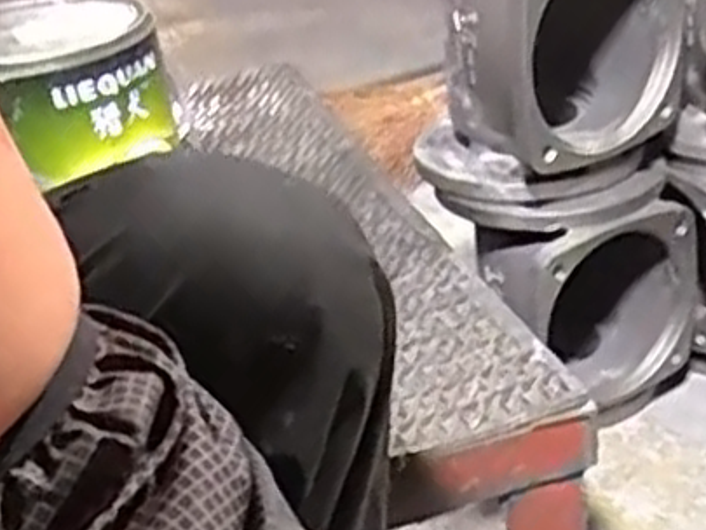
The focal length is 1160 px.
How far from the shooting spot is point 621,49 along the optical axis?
2.888ft

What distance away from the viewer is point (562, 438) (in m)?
0.606

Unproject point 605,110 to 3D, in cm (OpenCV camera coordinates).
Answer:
(20.1, -12.2, 92.2)

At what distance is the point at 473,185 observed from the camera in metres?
0.862

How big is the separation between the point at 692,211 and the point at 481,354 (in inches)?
11.78

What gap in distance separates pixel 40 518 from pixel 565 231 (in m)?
0.633

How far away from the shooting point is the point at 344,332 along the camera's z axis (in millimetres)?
334

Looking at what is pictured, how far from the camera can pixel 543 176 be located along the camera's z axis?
2.725ft

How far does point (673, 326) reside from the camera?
91.5 cm

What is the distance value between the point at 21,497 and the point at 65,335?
3.6 cm

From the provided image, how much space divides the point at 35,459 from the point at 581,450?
419 millimetres

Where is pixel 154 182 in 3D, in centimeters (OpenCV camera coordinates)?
(-5.6, -2.3, 33.6)

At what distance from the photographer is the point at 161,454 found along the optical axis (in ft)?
0.841

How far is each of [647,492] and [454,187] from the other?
0.899ft

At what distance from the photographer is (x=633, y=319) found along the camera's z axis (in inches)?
37.82

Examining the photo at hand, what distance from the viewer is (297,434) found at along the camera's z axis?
312mm

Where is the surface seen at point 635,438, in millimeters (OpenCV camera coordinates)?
(231, 141, 927)

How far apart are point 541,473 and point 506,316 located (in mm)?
118
